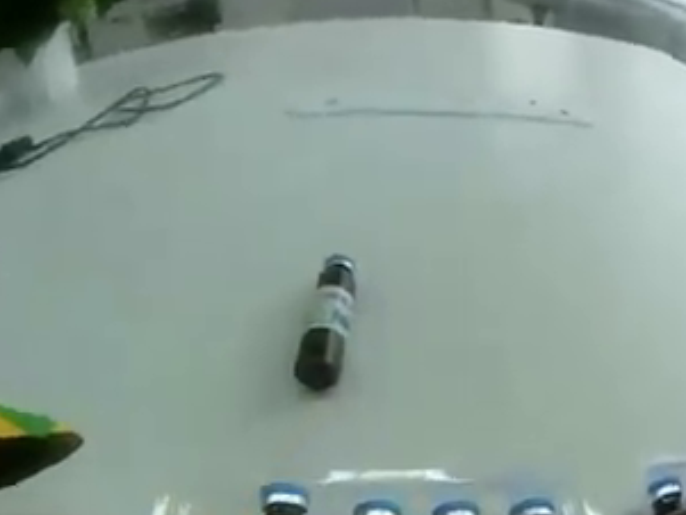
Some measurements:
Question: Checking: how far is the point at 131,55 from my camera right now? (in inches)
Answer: Approximately 35 in.

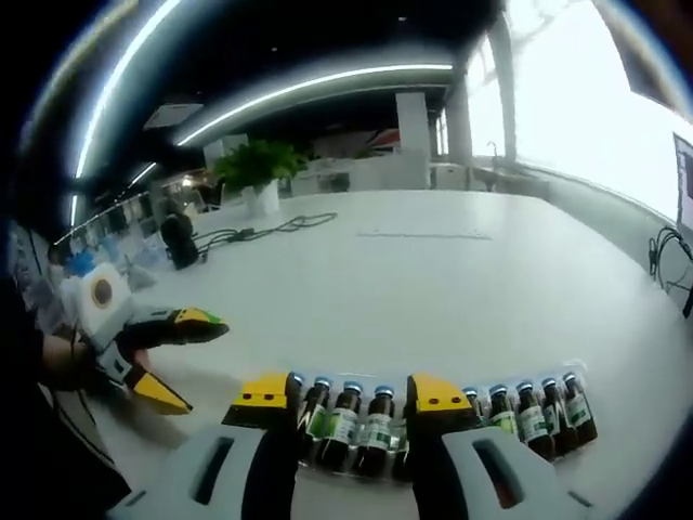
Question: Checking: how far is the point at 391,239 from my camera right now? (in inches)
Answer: Approximately 17 in.

